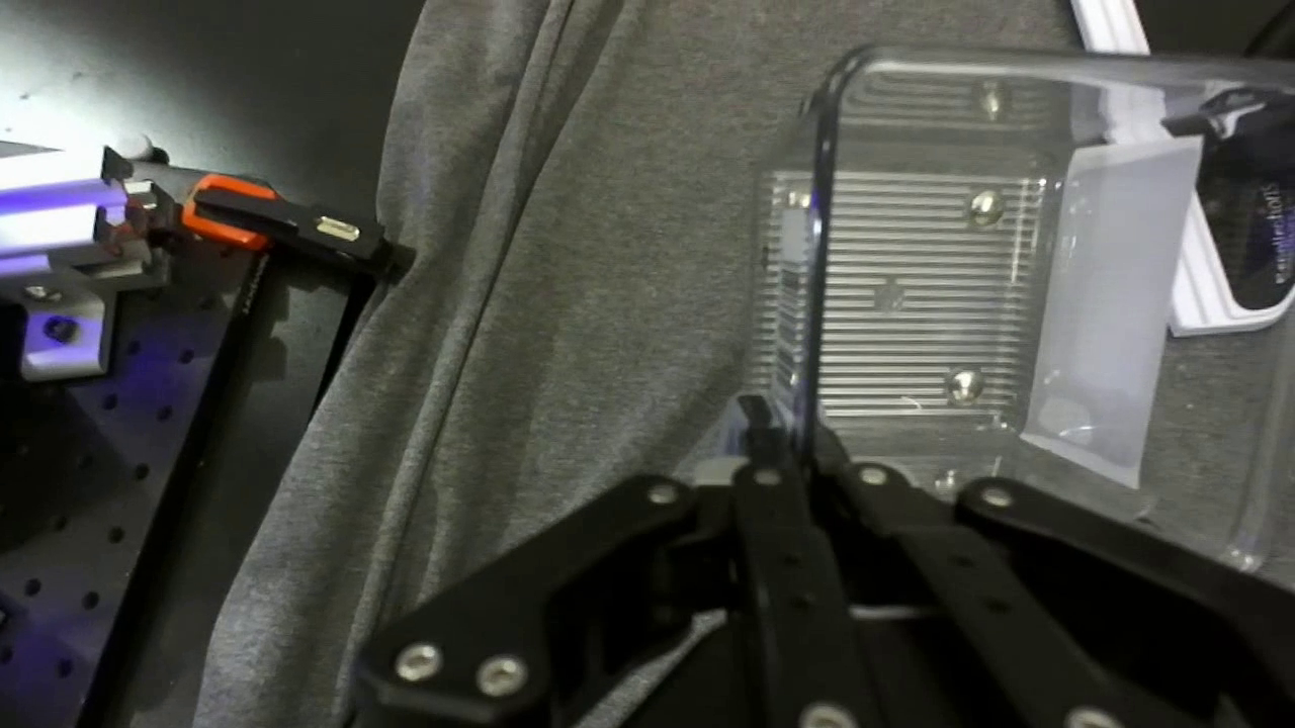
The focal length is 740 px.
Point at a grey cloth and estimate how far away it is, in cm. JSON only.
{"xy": [537, 377], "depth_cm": 32.1}
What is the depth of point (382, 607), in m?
0.276
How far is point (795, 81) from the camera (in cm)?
36.2
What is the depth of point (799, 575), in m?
0.093
